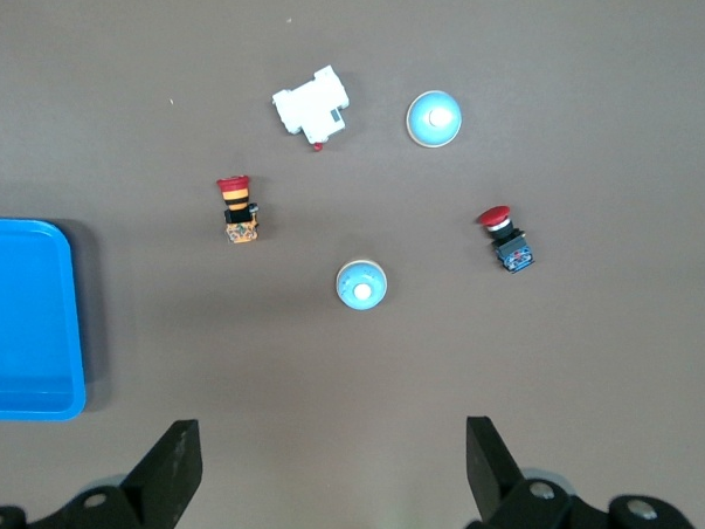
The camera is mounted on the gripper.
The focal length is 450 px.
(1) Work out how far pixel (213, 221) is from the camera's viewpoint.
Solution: 22.2 in
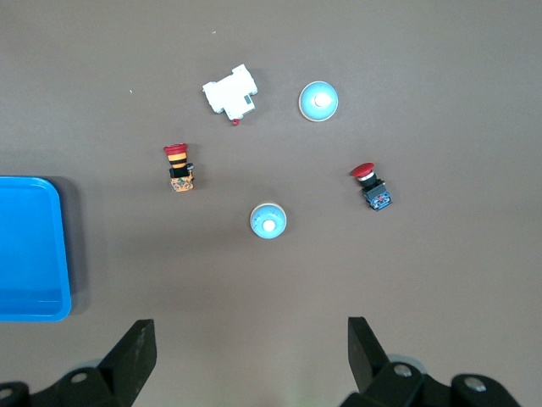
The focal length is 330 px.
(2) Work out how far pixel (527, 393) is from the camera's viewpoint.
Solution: 26.1 in
